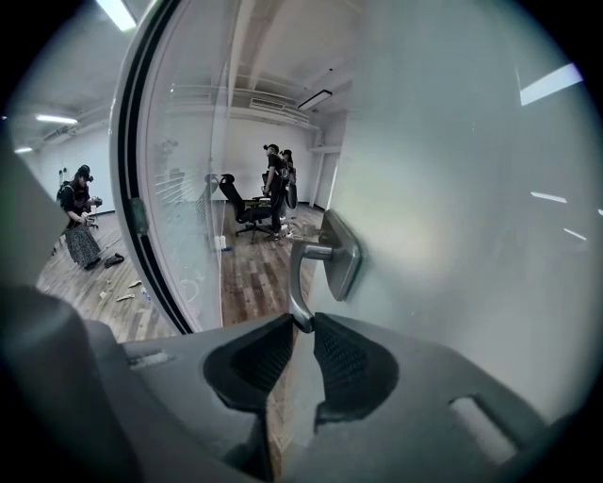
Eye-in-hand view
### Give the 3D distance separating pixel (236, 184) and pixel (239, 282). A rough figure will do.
4.0 meters

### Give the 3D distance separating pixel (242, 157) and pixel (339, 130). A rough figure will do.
3.4 meters

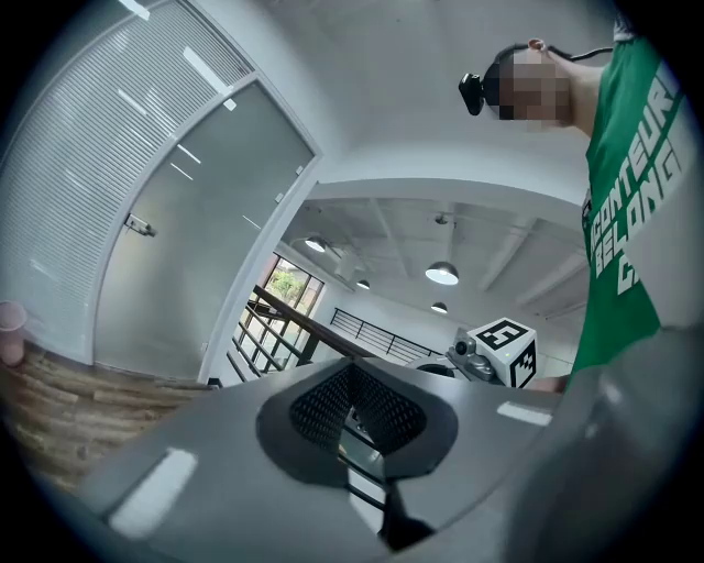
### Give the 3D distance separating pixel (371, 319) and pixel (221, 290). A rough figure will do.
6.1 meters

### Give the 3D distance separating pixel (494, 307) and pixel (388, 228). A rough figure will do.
5.0 meters

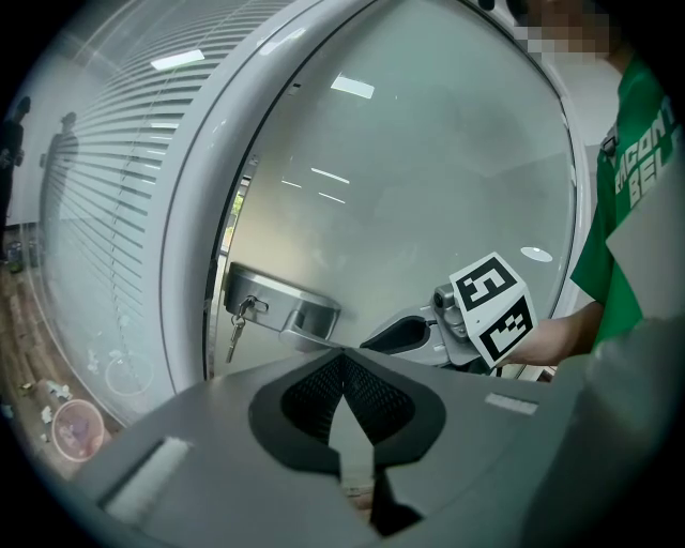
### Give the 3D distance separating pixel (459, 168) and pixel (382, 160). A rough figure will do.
0.1 meters

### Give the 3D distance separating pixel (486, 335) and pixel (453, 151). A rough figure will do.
0.2 meters

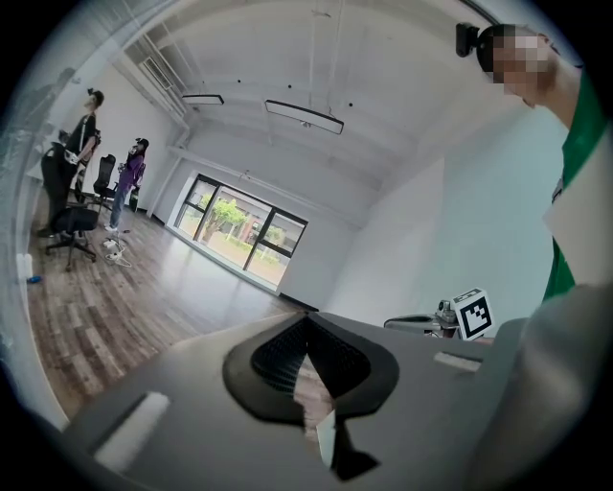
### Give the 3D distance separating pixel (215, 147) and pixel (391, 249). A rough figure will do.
5.1 meters

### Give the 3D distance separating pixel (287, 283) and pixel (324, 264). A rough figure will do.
1.0 meters

